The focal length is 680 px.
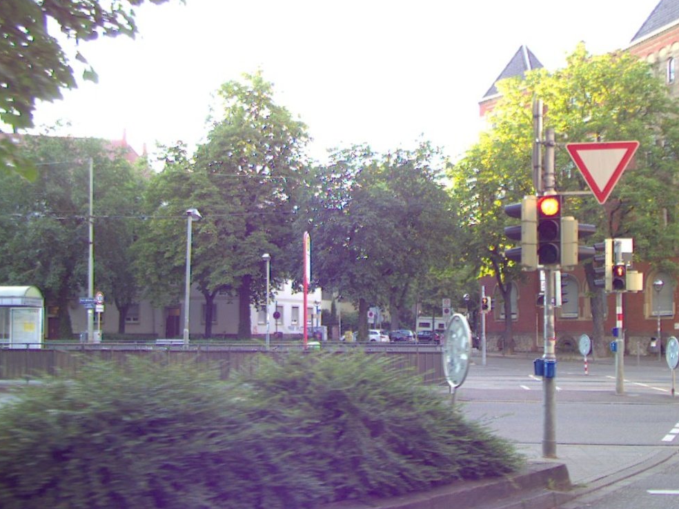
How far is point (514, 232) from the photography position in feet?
28.3

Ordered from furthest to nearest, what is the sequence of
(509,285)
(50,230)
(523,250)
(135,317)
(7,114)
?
(135,317) > (509,285) > (50,230) > (523,250) > (7,114)

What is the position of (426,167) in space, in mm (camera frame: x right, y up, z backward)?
(4076, 3883, -32617)

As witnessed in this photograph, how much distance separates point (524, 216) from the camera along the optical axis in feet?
28.0

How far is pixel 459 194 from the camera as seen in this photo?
38.4 metres

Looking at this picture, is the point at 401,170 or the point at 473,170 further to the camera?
the point at 473,170

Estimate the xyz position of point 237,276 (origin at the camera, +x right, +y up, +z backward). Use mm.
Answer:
(-6176, -1271, -40805)

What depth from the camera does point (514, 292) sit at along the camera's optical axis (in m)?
45.4

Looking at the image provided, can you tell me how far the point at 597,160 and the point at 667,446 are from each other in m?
3.61

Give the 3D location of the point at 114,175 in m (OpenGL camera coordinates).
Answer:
(-14.33, 4.77, -43.11)

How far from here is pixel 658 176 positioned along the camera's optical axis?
33220mm

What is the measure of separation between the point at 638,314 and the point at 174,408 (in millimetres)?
37704

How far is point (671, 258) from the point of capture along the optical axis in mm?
31205

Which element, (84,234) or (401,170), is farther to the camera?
(84,234)

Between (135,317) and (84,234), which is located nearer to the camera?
(84,234)

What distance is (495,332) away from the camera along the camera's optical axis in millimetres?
46349

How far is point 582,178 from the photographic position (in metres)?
8.38

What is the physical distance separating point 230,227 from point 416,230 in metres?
14.6

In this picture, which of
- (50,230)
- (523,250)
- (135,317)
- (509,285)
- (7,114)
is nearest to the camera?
(7,114)

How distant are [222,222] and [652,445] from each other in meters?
30.3

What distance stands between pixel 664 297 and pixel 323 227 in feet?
63.2

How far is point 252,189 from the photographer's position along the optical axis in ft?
123

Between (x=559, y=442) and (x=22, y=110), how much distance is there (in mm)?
7290
